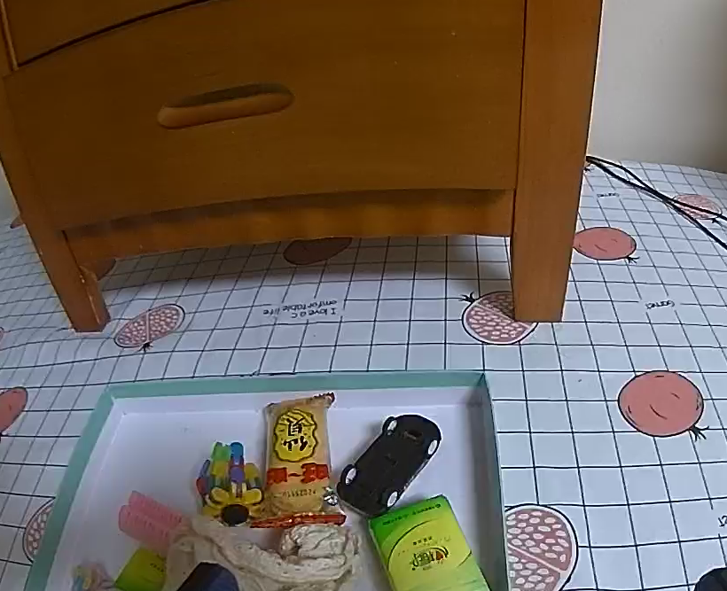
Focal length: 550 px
which is deeper the surface at (x=380, y=480) or the surface at (x=214, y=121)
The surface at (x=214, y=121).
which is deeper the surface at (x=314, y=55) or the surface at (x=347, y=206)
The surface at (x=347, y=206).
which is deeper the surface at (x=231, y=8) or the surface at (x=26, y=439)
The surface at (x=26, y=439).
What's the distance between the surface at (x=314, y=55) and the surface at (x=26, y=439)?
38.7 centimeters.
how far away is the surface at (x=352, y=416) from the camera in this shot
37.4 centimeters.
